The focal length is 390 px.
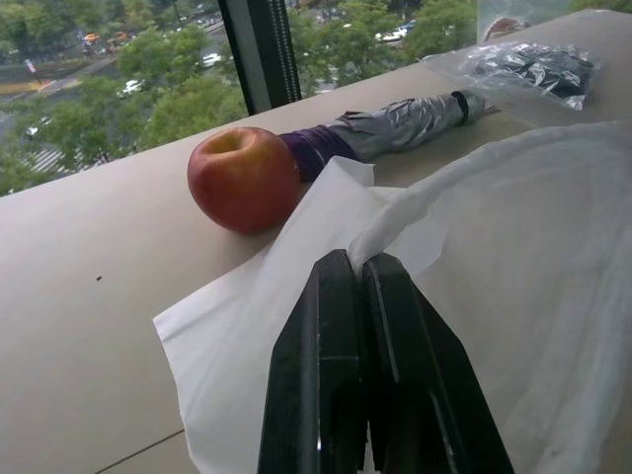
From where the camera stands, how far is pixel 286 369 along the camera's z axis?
0.204 ft

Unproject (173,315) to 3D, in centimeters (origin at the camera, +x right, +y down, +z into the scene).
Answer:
(-9.5, 5.2, 25.9)

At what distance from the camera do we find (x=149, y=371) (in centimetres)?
23.4

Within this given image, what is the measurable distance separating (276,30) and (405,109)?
441 millimetres

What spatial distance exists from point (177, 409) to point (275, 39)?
0.670m

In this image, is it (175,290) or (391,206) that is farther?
(175,290)

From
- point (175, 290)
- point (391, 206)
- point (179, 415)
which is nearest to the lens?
point (391, 206)

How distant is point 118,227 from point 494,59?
0.449m

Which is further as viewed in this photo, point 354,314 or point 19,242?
point 19,242

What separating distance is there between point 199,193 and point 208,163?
0.93 inches

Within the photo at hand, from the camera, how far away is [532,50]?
17.03 inches

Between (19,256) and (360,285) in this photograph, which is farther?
(19,256)

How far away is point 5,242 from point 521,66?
560mm

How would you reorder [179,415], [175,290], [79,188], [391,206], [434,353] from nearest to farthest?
[434,353] < [391,206] < [179,415] < [175,290] < [79,188]

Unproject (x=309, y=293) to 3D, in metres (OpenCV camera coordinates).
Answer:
(-0.001, 0.011, 0.075)

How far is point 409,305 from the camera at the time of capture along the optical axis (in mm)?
70

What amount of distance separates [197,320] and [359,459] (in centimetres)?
19.7

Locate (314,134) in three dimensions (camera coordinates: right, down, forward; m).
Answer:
(-0.002, -0.088, 0.333)

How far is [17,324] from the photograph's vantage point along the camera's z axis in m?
0.280

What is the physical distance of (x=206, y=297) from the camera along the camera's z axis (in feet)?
0.825

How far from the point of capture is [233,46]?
84.3cm

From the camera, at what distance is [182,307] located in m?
0.259

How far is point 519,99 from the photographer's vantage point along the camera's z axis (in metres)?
0.414
